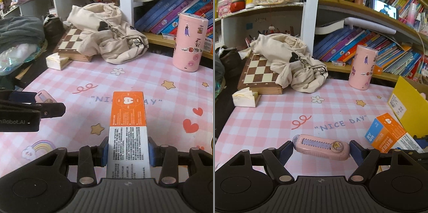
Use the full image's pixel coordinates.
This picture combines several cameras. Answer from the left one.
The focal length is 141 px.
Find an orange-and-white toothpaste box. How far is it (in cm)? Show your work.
Location: (128, 121)
Opposite edges: (108, 134), (147, 134)
Span in pixels = 147 - 108 = 39 px
Physical span ≈ 3.5 cm
Distance from the camera = focal length · physical span / span in pixels = 141 · 3.5 / 39 = 12.7 cm
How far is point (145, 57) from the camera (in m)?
0.436
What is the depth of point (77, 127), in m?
0.260
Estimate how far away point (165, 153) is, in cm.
8.2
